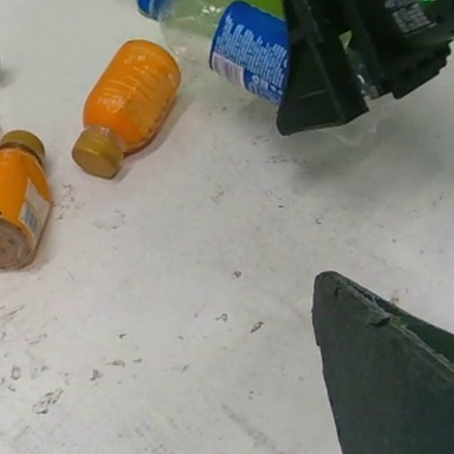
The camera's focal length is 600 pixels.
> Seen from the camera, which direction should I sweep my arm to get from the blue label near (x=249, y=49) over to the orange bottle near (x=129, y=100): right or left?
left
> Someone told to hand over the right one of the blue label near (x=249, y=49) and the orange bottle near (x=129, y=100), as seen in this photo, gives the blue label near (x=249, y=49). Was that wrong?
no
